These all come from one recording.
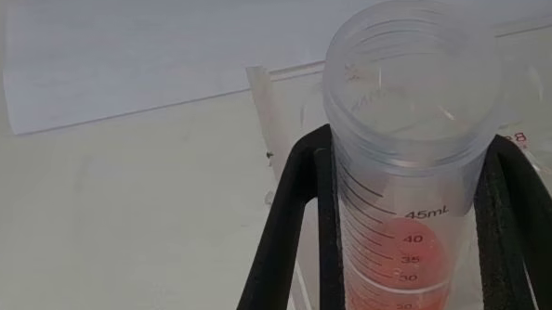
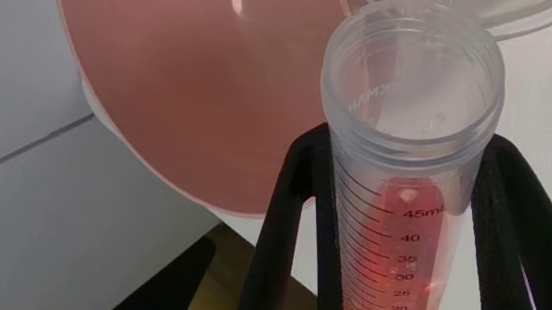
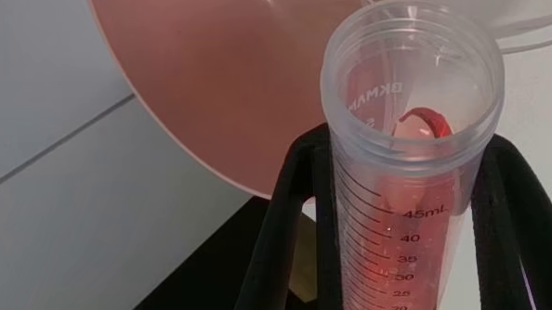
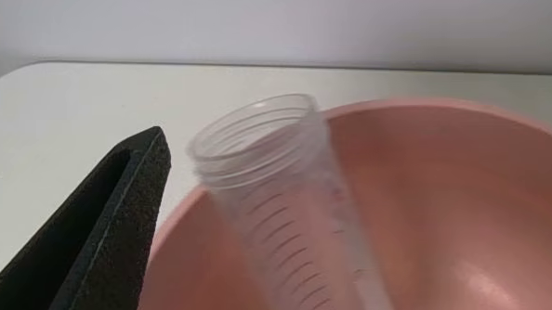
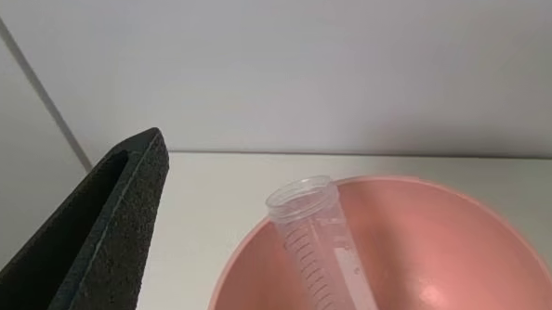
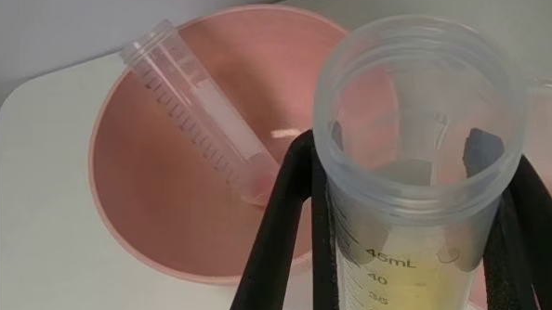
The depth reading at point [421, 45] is 107 mm.
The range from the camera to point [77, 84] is 429 mm.
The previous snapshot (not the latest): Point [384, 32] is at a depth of 289 mm.
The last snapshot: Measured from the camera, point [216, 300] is 339 mm away.
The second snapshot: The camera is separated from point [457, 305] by 314 mm.
